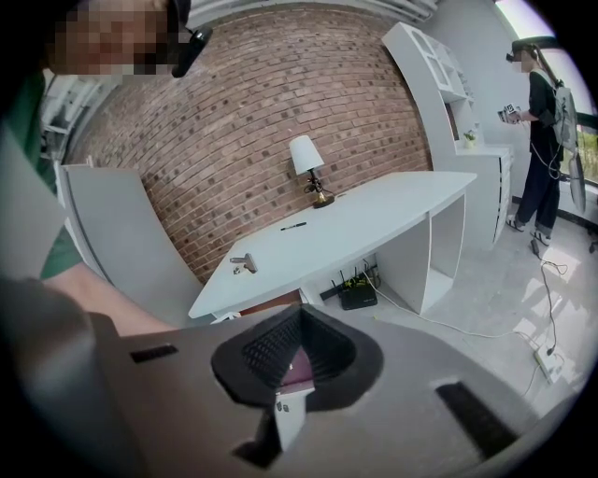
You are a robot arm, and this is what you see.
Give a pixel on the brick wall, and its distance along the optical axis in cm.
Answer: (243, 121), 65.5 centimetres
Give the pixel coordinates of a table lamp.
Answer: (308, 161)
What's the as-the-crow-flies distance from the black pen at (293, 226) to pixel (367, 140) (cm)? Digits only.
Answer: 79.9
how far is it pixel (275, 288) to the router at (356, 295)
Measure in cm. Digits only.
Answer: 86.5
